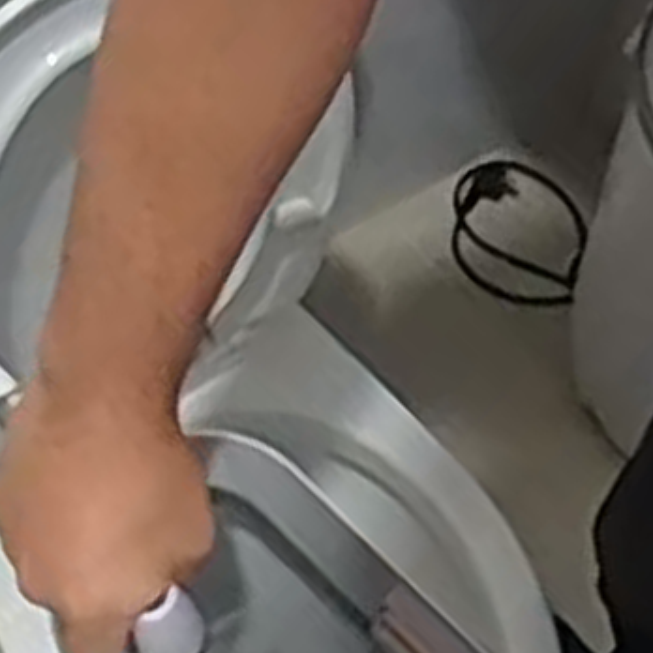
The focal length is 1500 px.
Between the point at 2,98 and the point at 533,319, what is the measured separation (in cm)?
89.7

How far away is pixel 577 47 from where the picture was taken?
1.639 meters

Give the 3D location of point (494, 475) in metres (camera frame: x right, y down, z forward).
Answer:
(0.164, 0.146, 1.510)

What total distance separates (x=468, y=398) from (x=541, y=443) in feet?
0.274

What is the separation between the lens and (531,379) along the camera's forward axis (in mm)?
1545

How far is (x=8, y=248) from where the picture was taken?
2.903ft

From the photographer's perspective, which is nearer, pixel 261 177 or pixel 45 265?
pixel 261 177

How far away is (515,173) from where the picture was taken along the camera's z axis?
1.616m

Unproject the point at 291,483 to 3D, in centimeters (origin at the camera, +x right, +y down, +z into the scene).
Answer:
(-1.7, 7.5, 72.2)

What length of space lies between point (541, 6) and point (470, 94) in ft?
0.405

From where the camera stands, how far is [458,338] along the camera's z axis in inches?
61.10

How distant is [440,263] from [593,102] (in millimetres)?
257

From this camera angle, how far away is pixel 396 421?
1.038m

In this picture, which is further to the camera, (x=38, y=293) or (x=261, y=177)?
(x=38, y=293)

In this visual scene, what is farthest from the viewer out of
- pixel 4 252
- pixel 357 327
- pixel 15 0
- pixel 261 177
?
pixel 357 327

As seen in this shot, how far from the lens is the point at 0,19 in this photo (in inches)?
28.02

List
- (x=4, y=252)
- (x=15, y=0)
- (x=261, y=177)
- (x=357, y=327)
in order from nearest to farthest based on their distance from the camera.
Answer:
(x=261, y=177) → (x=15, y=0) → (x=4, y=252) → (x=357, y=327)

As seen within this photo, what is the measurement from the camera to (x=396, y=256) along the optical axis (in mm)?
1568

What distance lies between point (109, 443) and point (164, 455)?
2.4 cm

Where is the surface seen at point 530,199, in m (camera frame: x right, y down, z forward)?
(0.212, -0.134, 1.608)

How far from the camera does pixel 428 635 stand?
64.6 centimetres

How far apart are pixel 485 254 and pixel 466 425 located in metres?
0.185
